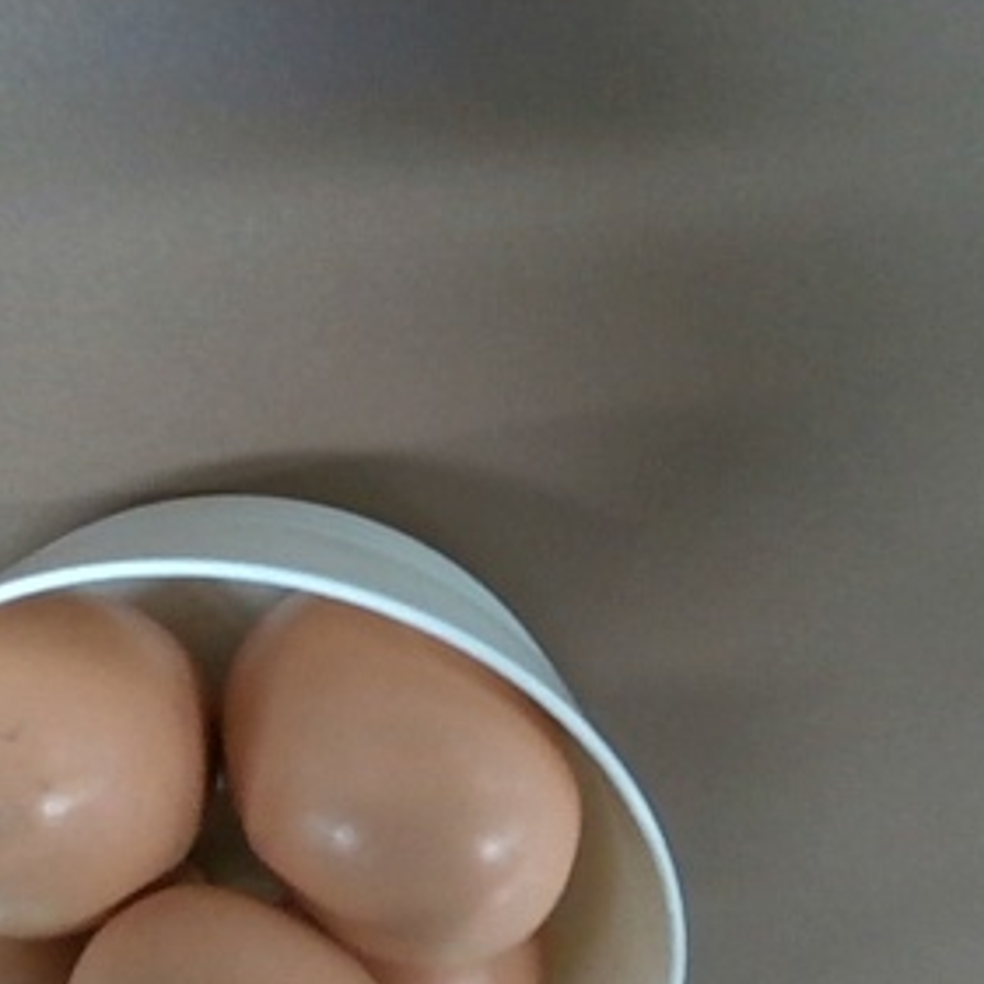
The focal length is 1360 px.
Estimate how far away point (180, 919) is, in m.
0.162
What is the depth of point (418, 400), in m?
0.182
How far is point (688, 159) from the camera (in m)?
0.165
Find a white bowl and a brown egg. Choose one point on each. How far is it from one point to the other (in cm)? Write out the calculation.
White bowl: at (204, 565), depth ≈ 14.7 cm
Brown egg: at (407, 800), depth ≈ 15.8 cm
Offset in the image plane ≈ 3.5 cm
Depth offset = 15.8 - 14.7 = 1.1 cm
Distance = sqrt(offset in the image plane^2 + depth offset^2) = sqrt(3.5^2 + 1.1^2) = 3.7 cm
